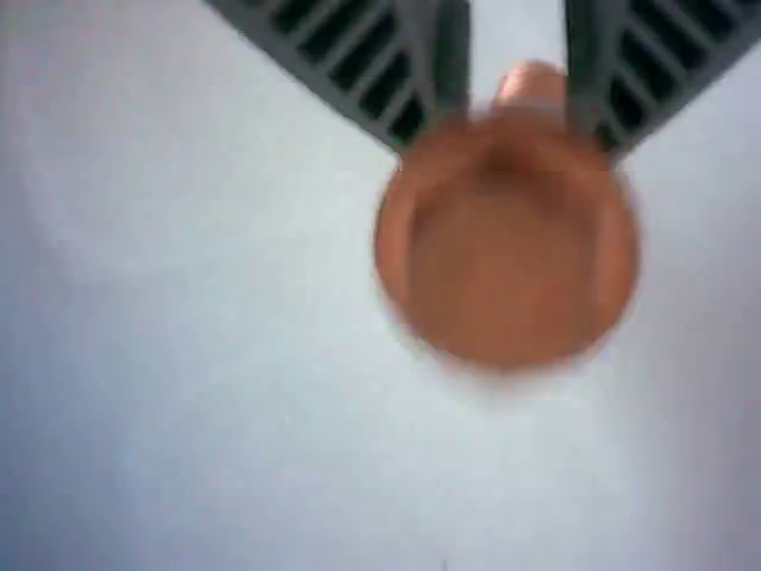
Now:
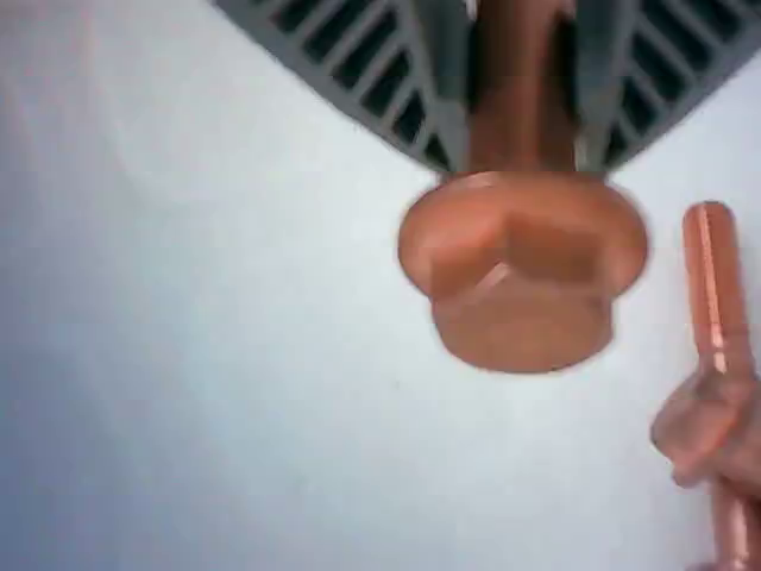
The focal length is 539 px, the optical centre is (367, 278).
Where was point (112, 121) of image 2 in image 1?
out of view
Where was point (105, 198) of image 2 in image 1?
out of view
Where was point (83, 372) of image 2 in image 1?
out of view
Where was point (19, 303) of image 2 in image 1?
out of view
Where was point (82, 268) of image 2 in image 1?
out of view
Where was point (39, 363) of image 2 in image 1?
out of view
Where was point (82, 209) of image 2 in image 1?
out of view
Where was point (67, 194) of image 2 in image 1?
out of view
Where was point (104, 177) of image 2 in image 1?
out of view
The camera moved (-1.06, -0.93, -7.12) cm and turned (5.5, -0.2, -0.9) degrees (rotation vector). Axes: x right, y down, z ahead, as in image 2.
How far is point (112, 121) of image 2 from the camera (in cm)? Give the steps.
In image 1: out of view, so can't triangulate
Depth by eye: about 19.3 cm
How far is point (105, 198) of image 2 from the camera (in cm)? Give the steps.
In image 1: out of view, so can't triangulate
Depth by eye: about 20.5 cm
